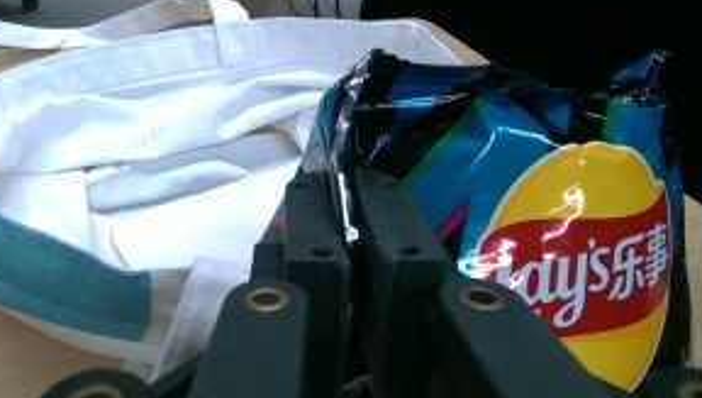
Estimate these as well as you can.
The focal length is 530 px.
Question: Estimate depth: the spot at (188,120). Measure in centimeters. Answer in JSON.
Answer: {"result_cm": 34.0}

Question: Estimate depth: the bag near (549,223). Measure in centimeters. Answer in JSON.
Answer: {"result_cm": 12.3}

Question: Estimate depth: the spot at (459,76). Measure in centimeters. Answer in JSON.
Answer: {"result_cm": 12.1}

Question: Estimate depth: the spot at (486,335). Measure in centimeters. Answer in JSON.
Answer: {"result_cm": 6.7}

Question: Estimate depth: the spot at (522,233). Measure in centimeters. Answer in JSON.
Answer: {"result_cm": 12.3}

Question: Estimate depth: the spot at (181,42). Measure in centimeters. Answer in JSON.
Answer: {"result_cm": 33.8}

